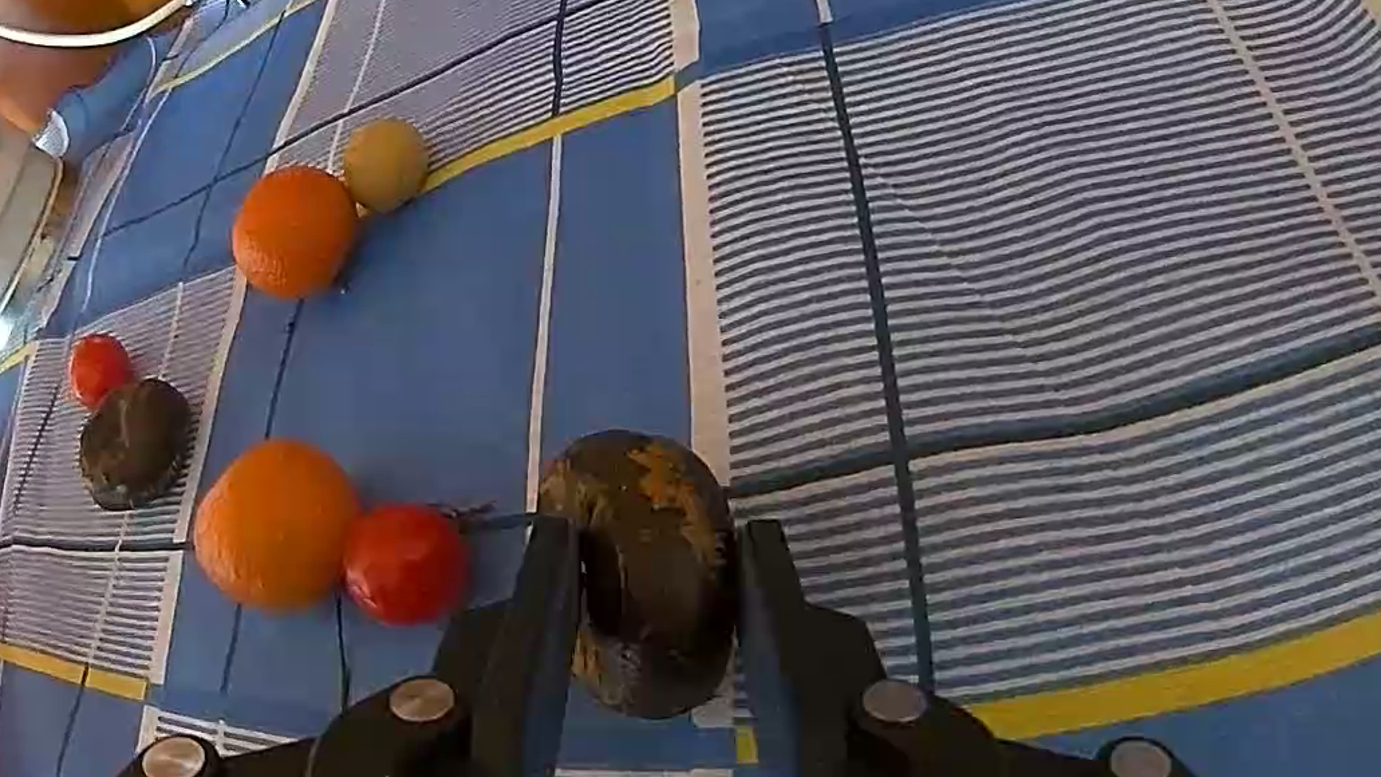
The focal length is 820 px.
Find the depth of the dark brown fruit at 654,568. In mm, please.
About 121 mm

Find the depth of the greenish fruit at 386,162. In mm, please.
About 229 mm

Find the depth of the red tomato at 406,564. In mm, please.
About 153 mm

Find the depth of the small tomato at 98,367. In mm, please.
About 257 mm

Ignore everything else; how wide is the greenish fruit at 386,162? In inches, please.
About 1.0 in

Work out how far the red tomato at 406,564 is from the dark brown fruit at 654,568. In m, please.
About 0.060 m

